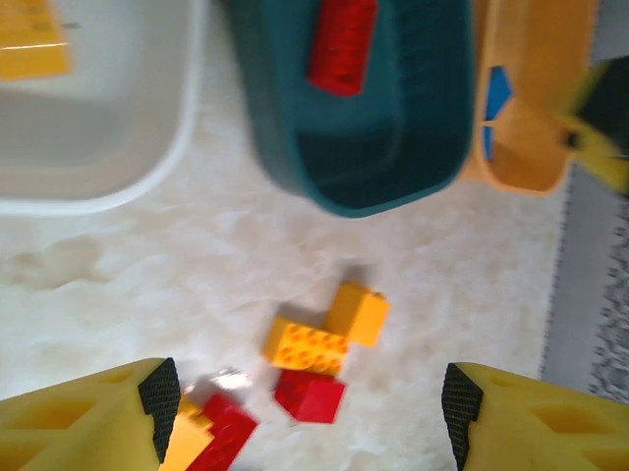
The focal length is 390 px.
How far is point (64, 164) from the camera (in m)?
0.196
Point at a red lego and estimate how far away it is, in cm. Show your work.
Position in the image: (339, 59)
Edge pixels: (314, 39), (370, 50)
Size in pixels = sqrt((370 - 314)^2 + (50 - 39)^2) = 57 px
True size ≈ 3.9 cm
Distance from the camera = focal length * true size / size in pixels = 390 * 3.9 / 57 = 26.7 cm
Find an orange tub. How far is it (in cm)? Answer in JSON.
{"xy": [538, 38], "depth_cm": 39.4}
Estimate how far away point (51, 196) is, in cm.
14.7
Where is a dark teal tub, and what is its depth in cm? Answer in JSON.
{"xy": [366, 154], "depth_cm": 31.0}
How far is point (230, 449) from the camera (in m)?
0.254
